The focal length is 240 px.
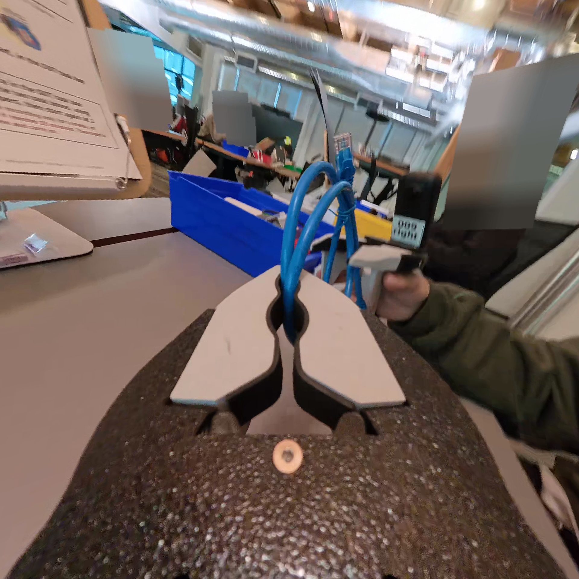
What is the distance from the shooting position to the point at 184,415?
2.37 inches

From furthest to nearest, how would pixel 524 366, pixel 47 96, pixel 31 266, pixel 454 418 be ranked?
pixel 524 366 → pixel 31 266 → pixel 47 96 → pixel 454 418

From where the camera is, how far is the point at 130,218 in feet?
1.52

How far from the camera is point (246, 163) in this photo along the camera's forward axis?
128.04 inches

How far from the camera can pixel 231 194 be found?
603 millimetres

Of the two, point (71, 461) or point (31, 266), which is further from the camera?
point (31, 266)

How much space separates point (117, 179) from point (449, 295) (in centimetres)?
42.8

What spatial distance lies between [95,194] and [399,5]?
392.3 centimetres

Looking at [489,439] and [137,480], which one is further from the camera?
[489,439]

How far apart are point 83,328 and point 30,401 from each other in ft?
0.24

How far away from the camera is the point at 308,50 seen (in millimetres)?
4850

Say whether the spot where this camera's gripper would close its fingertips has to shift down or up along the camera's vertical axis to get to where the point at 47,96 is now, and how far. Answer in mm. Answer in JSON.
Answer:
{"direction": "up", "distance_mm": 172}

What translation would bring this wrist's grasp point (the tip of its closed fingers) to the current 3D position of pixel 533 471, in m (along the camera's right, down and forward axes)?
(0.302, 0.235, 0.157)

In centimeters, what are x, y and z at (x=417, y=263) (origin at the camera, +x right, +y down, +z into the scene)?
(12.9, -2.6, 24.5)

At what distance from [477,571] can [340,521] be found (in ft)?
0.07

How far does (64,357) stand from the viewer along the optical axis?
19.4cm

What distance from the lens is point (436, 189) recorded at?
271 mm

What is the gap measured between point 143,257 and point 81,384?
22.2 cm

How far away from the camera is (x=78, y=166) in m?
0.25

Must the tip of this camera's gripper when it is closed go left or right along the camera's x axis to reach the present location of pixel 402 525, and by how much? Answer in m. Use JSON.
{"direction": "right", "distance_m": 0.019}

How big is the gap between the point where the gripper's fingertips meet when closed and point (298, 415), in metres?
0.15

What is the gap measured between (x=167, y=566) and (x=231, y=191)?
2.102 ft

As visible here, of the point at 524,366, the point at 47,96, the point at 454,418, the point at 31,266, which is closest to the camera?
the point at 454,418

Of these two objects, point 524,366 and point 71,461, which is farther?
point 524,366

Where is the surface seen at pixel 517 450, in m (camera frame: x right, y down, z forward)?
(0.309, 0.217, 0.329)

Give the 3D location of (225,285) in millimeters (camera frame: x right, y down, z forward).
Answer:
(-97, -6, 370)

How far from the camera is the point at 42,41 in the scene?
0.23 meters
